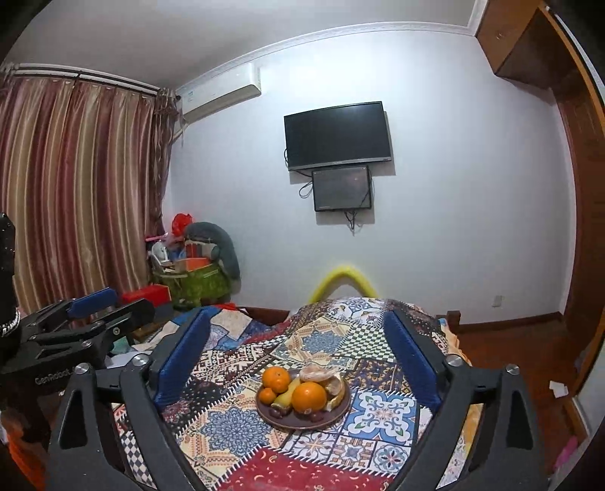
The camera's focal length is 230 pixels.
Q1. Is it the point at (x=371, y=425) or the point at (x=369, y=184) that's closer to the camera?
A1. the point at (x=371, y=425)

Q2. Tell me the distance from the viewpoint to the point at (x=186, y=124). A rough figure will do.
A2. 6 feet

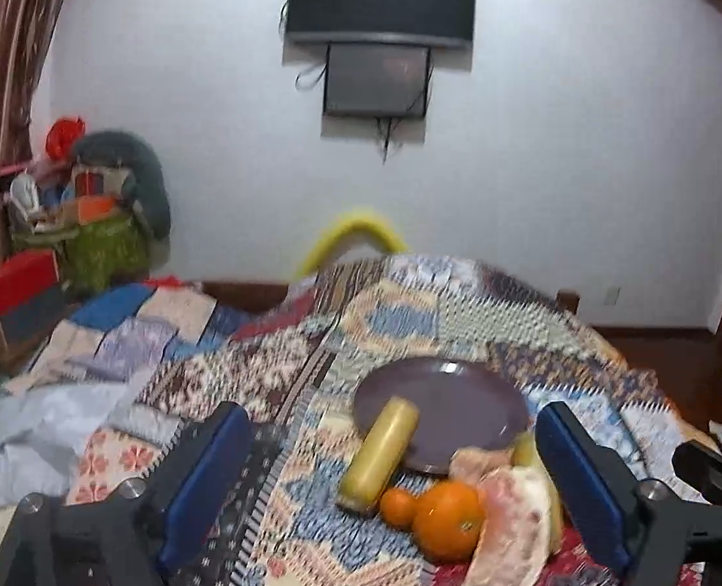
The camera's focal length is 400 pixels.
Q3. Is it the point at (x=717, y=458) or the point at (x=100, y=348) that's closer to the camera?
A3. the point at (x=717, y=458)

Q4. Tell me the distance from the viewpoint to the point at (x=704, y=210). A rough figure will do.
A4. 5 feet

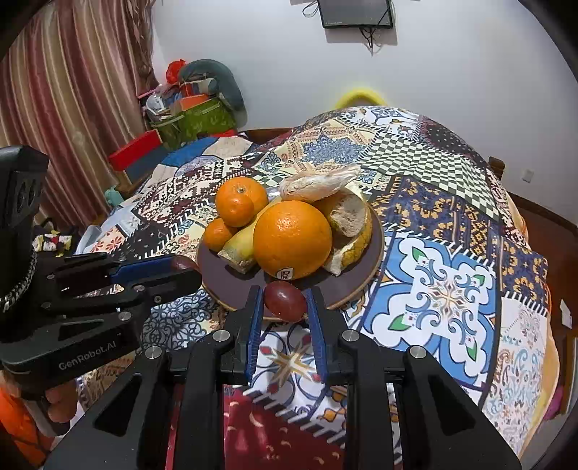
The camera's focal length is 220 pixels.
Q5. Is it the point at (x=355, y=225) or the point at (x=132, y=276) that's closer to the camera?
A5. the point at (x=132, y=276)

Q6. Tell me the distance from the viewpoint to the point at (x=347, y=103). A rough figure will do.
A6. 4 feet

